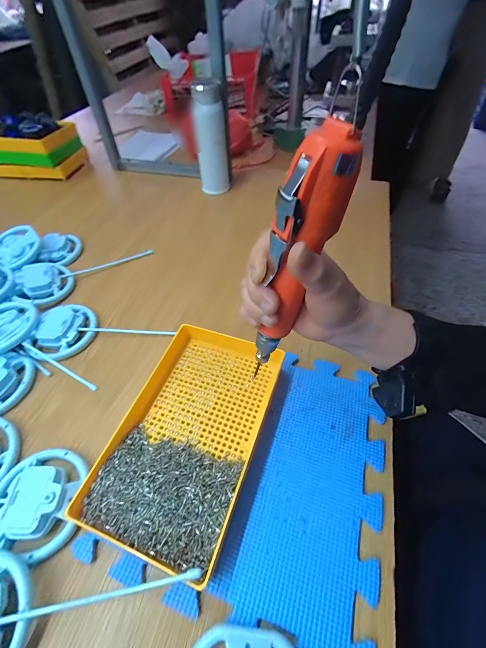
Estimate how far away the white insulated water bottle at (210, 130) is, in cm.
66.9
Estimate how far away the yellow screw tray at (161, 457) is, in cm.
34.9
